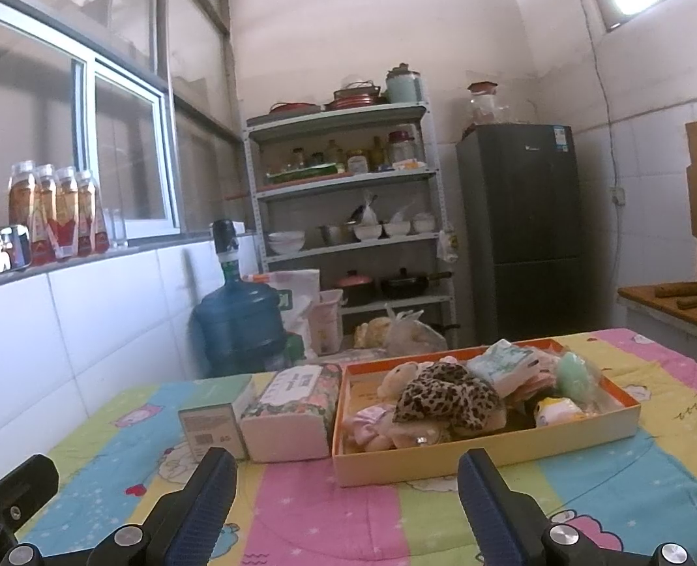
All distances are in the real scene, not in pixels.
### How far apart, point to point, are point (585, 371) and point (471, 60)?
254 cm

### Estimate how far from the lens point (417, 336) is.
122 cm

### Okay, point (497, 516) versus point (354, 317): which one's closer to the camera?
point (497, 516)

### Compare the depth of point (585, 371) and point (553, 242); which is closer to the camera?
point (585, 371)

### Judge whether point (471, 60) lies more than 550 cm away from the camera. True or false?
false

